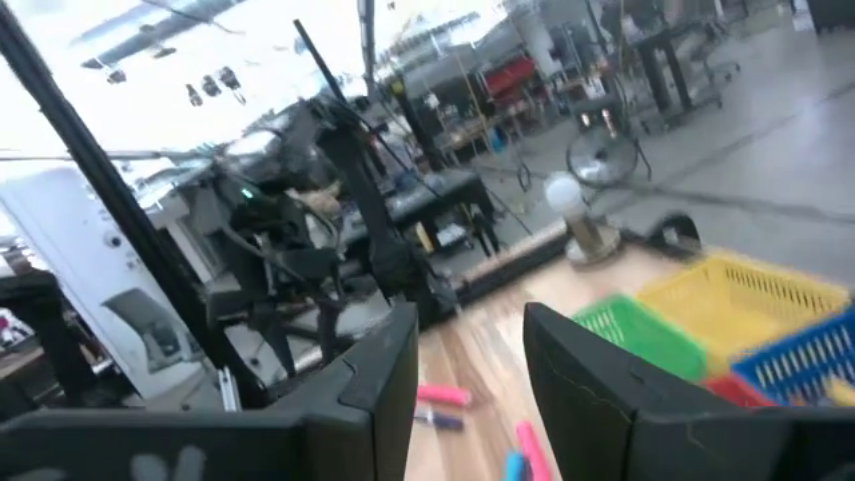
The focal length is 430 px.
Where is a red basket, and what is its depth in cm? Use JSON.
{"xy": [728, 385], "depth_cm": 32.7}
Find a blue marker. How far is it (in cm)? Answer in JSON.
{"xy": [515, 460], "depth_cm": 40.7}
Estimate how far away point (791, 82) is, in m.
4.052
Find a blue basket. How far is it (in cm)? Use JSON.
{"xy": [788, 369], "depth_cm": 33.4}
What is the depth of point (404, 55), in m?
4.607
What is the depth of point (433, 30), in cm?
453.9
